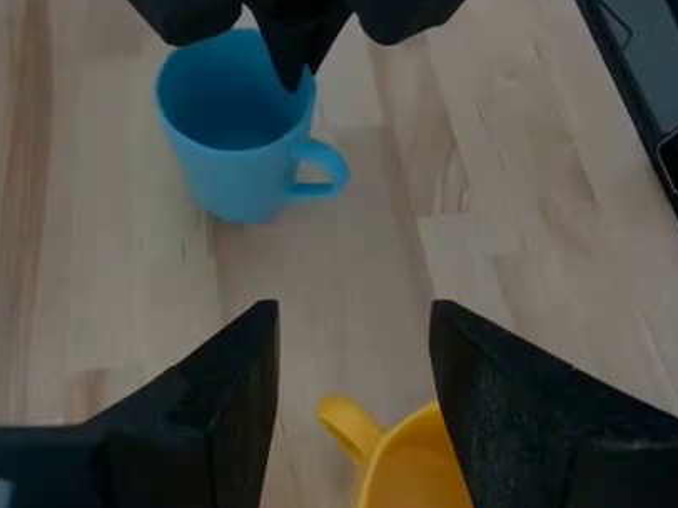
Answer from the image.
In a mirror-image copy of this picture, where would the yellow handle near x=353, y=428 be relative to the blue mug near x=237, y=121: right or left? -> Left.
To guard the blue mug near x=237, y=121 against a sideways collision with the yellow handle near x=353, y=428, on which side of the blue mug near x=237, y=121 should a bumper go, right or left? -> Right.
Sorting items by how far they are from the camera, farthest first, does the yellow handle near x=353, y=428 come after the blue mug near x=237, y=121? -> Yes.
If the gripper must move away from the cup near x=413, y=498, should it shift right or left in this view? -> Left.
Treating the picture as a map oriented with south at the top, which is further south: the yellow handle near x=353, y=428 or the blue mug near x=237, y=121? -> The blue mug.
Assuming identical actual sizes, which would cover fewer pixels: the yellow handle near x=353, y=428 or the blue mug near x=237, y=121? -> The blue mug.
